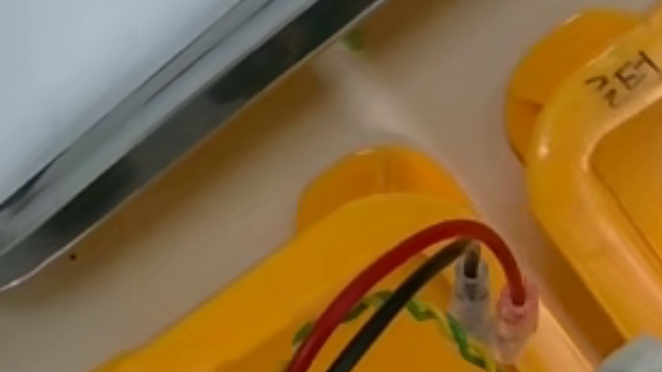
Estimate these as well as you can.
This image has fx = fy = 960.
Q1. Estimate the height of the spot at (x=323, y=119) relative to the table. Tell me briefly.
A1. The spot at (x=323, y=119) is 0.000 m above the table.

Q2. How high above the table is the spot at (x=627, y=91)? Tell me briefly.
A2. The spot at (x=627, y=91) is 0.067 m above the table.

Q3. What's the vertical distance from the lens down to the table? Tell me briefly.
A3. The camera is 0.276 m above the table.

